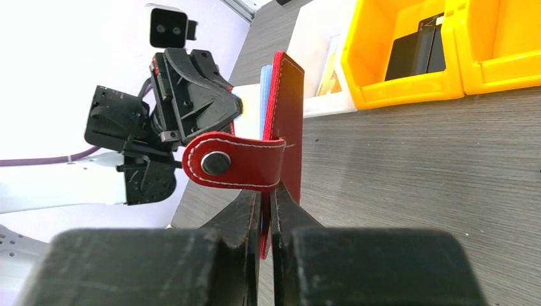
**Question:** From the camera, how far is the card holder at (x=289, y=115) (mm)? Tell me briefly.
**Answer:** Roughly 138 millimetres.

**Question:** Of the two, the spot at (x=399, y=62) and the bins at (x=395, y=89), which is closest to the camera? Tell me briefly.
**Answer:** The bins at (x=395, y=89), it seems.

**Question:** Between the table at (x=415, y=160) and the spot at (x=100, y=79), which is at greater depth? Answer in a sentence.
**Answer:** The spot at (x=100, y=79) is further.

